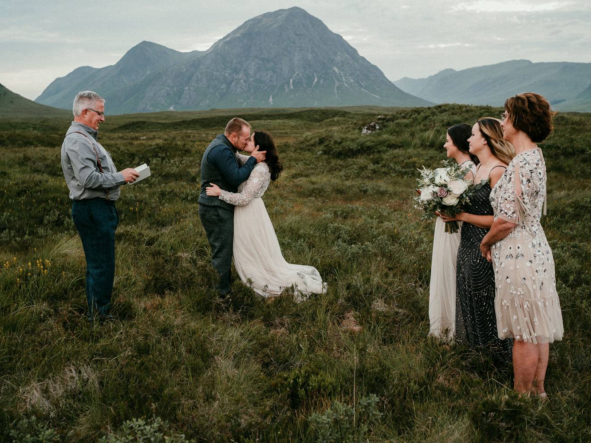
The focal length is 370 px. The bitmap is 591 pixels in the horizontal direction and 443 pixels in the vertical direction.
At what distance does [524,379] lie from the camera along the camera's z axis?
3452 millimetres

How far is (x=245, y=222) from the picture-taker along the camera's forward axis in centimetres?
524

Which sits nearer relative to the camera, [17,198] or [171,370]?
[171,370]

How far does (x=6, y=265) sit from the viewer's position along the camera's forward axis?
4.90 m

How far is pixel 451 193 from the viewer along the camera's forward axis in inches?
150

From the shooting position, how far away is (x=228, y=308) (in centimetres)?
504

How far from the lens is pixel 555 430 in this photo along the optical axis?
3.01 metres

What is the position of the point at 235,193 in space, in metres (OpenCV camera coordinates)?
(-0.83, -0.39, 5.08)

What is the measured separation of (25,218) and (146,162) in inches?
350

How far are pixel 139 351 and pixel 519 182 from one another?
395cm

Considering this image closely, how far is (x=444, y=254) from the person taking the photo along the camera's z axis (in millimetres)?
4467

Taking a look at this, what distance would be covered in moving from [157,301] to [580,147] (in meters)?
18.9

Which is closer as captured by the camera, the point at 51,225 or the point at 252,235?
the point at 252,235

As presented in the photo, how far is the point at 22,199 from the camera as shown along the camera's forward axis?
31.1 ft

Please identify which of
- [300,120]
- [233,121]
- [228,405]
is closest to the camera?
[228,405]

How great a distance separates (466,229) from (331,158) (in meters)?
16.0

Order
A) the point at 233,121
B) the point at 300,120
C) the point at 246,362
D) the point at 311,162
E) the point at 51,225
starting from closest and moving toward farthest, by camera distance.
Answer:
the point at 246,362 < the point at 233,121 < the point at 51,225 < the point at 311,162 < the point at 300,120

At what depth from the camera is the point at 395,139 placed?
2079 cm

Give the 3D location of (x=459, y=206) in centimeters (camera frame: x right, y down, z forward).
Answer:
(172, -16, 390)

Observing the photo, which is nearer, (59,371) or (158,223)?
(59,371)

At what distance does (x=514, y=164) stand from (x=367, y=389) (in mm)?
2407

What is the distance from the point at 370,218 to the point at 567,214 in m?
5.27

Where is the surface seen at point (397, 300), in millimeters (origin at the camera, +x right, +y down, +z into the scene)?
(1456, 1132, 5266)
